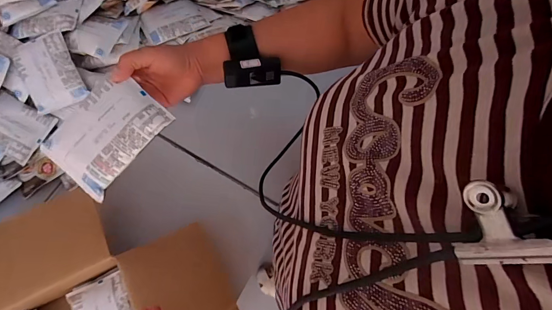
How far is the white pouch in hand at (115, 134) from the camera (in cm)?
37.3
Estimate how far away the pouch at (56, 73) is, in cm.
59.5
